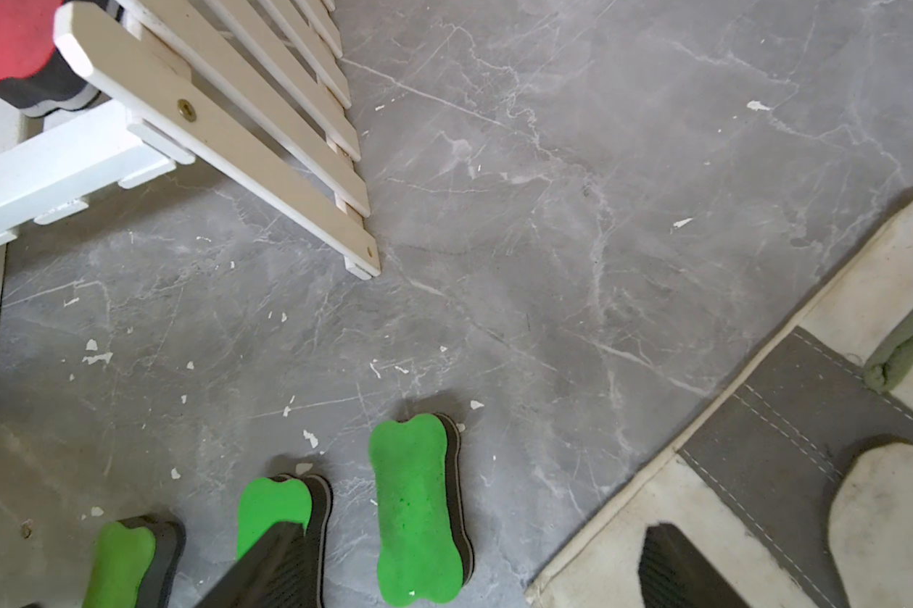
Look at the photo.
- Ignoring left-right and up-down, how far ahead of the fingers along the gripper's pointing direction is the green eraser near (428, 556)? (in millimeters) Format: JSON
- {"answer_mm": 73}
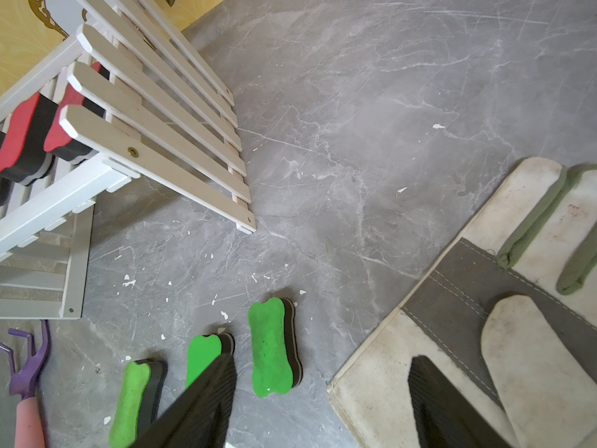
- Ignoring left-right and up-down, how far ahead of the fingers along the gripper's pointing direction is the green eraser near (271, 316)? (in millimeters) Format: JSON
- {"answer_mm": 104}
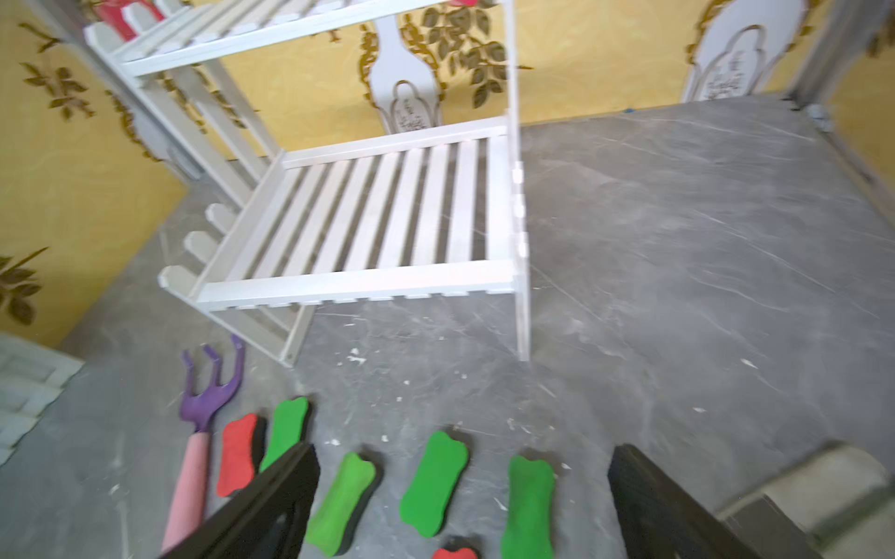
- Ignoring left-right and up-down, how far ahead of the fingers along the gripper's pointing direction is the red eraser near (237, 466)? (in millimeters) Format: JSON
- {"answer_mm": 137}
